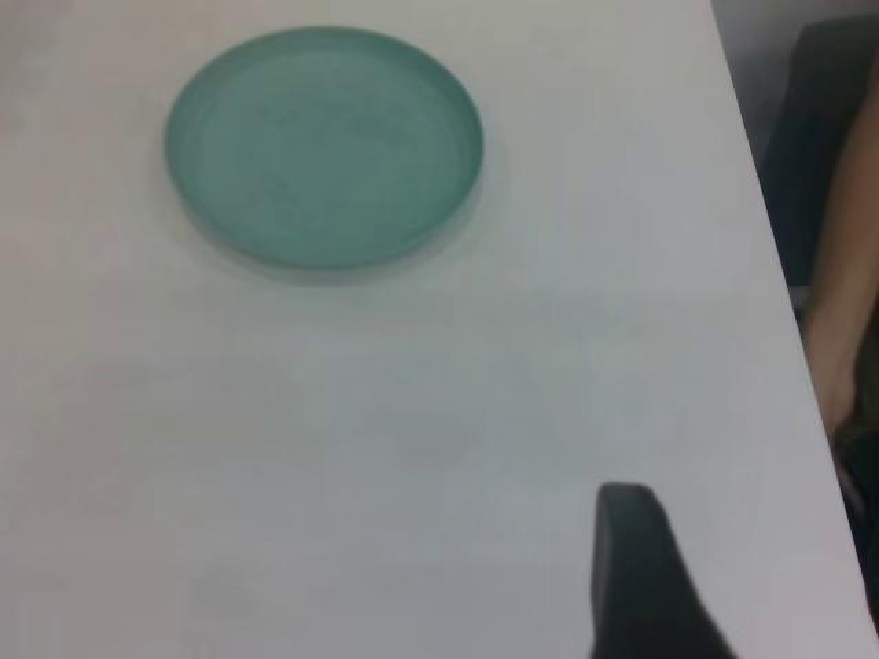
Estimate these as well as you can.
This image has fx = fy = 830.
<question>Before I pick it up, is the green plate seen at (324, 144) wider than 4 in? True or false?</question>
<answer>True.</answer>
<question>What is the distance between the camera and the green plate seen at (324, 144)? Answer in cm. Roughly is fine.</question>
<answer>Roughly 57 cm from the viewpoint.</answer>
